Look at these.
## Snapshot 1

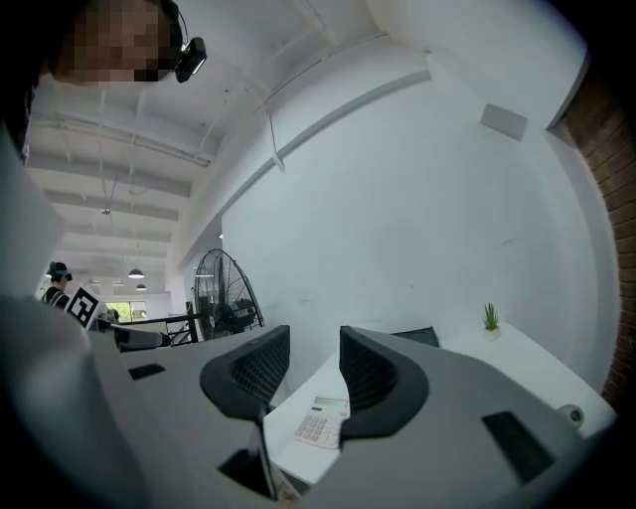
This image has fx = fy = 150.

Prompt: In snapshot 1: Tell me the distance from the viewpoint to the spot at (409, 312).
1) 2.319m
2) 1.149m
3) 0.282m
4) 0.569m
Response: 4) 0.569m

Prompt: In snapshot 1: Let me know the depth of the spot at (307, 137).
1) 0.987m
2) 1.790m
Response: 1) 0.987m

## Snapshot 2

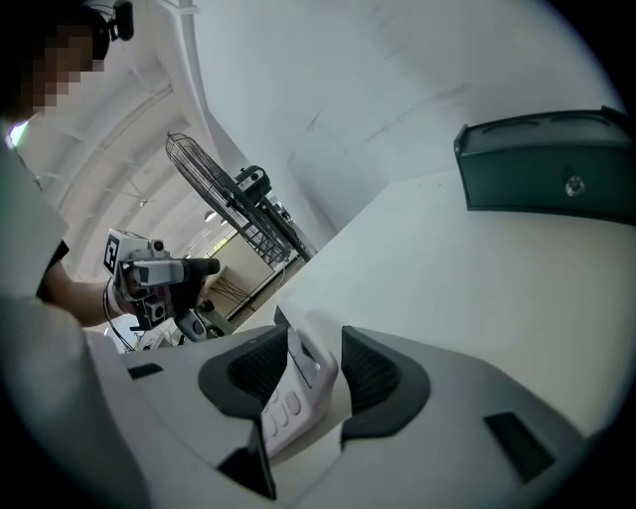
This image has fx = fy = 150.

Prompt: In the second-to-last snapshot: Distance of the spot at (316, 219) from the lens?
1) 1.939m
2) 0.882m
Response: 2) 0.882m

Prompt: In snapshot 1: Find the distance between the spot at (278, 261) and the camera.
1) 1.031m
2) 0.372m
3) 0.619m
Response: 1) 1.031m

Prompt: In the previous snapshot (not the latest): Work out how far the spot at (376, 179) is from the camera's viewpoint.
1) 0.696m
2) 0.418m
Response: 1) 0.696m

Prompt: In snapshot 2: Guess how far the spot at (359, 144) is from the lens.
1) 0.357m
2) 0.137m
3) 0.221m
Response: 1) 0.357m

